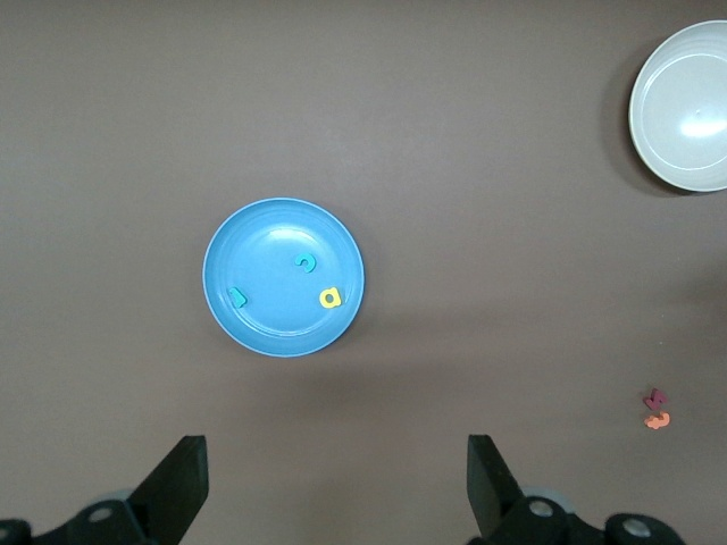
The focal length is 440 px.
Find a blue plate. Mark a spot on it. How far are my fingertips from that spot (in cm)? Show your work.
Where the fingertips would meet: at (339, 443), depth ≈ 16.4 cm
Blue plate: at (284, 263), depth ≈ 55.9 cm
Ahead = object depth − fingertip depth = 55.9 − 16.4 = 39.5 cm
Right of the fingertips ≈ -9.4 cm
Down from the fingertips ≈ -7.9 cm
Total distance = √(ahead² + right² + down²) = √(39.5² + (-9.4)² + (-7.9)²) = 41.4 cm
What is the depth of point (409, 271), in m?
0.567
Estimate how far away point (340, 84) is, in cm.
53.7
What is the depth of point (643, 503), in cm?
61.1
